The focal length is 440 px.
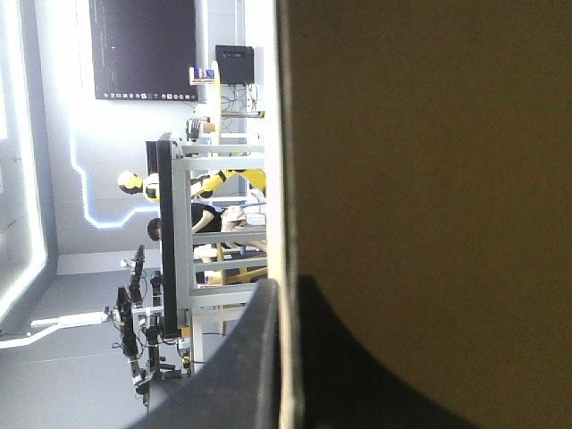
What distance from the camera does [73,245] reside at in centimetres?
536.0

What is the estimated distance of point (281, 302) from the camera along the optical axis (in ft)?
0.340

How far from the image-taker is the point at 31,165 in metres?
4.750

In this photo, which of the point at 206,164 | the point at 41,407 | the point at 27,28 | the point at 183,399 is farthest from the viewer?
the point at 27,28

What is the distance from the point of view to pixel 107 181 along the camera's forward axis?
5213 millimetres

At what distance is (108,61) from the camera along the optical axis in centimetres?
487.1

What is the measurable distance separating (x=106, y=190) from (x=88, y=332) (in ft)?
6.113

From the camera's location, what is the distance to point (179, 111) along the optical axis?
16.755 ft

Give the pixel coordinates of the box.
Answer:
[430, 134]

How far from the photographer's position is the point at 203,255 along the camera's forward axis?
9.933 ft

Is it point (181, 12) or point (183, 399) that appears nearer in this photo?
point (183, 399)

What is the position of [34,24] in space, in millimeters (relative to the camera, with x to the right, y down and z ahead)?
(-2637, -1791, 4754)

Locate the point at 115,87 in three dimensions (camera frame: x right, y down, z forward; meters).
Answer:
(-1.848, -1.173, 4.940)

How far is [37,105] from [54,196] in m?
1.051

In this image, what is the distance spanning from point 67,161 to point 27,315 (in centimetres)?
171.7

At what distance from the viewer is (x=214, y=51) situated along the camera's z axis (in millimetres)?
4954

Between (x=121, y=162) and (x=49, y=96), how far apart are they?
101.9 cm

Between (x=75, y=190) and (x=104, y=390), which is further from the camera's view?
(x=75, y=190)
